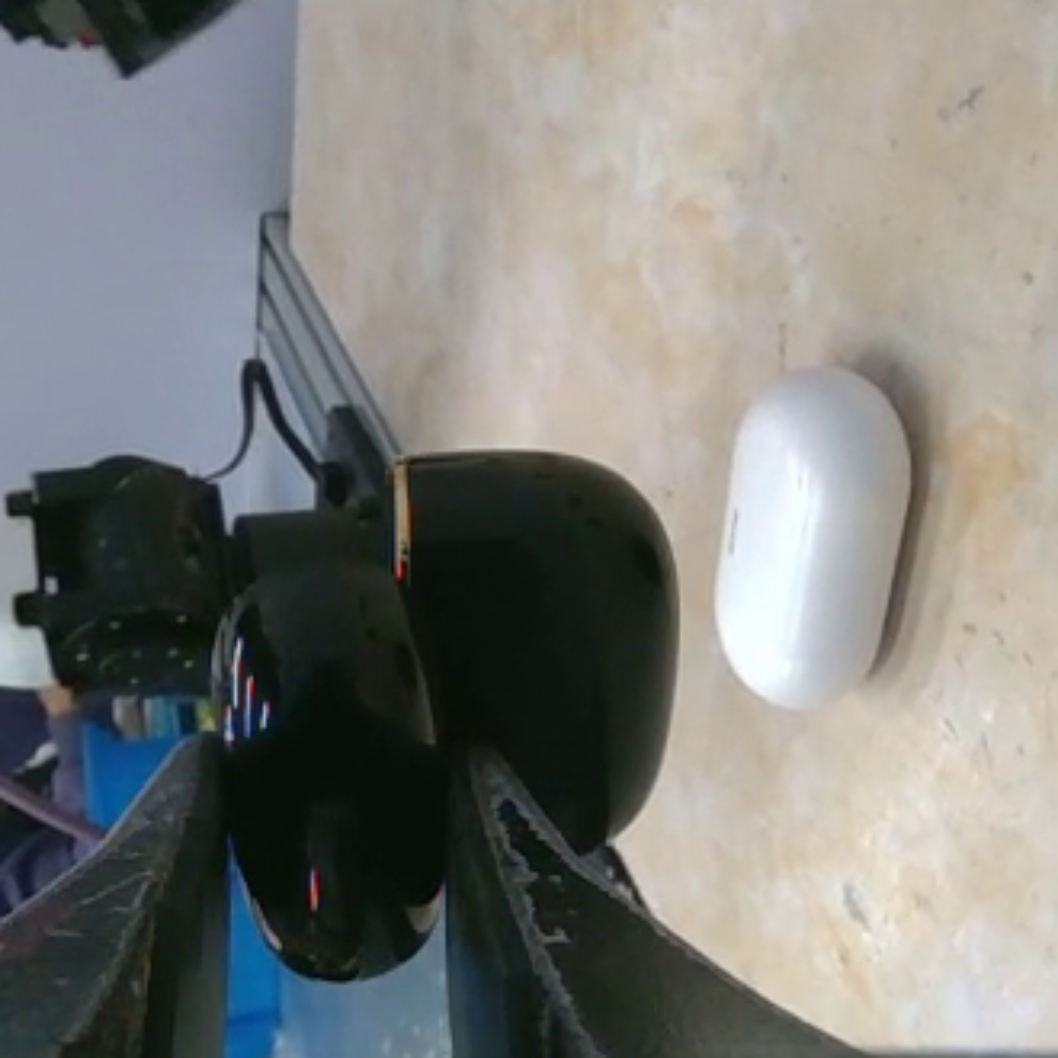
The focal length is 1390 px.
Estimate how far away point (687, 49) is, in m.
0.321
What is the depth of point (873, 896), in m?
0.279
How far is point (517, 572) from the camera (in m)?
0.138
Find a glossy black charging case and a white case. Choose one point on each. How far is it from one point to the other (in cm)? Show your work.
Glossy black charging case: pixel (325, 761), depth ≈ 12.3 cm
White case: pixel (809, 537), depth ≈ 25.1 cm
Offset in the image plane ≈ 8.5 cm
Depth offset = 25.1 - 12.3 = 12.8 cm
Distance = √(offset in the image plane² + depth offset²) = √(8.5² + 12.8²) = 15.4 cm
